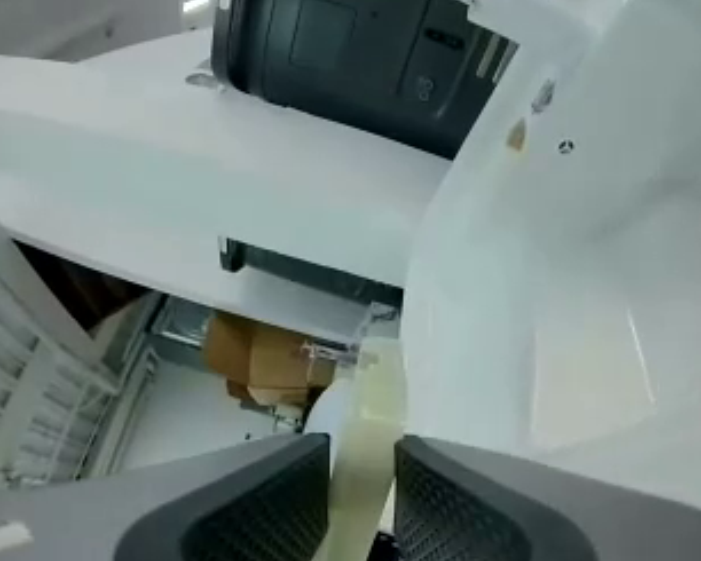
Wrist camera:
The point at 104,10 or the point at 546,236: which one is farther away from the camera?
The point at 104,10.
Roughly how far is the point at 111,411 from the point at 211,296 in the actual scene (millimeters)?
3119 millimetres.
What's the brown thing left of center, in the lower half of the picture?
It looks like an open cardboard box.
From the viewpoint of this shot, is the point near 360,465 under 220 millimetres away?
Yep.
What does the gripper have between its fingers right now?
A long, pale yellowish object
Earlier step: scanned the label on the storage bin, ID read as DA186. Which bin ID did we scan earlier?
DA186
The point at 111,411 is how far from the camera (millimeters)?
3333 millimetres.
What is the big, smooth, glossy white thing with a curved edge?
It looks like a white basin, such as a sink or tub.
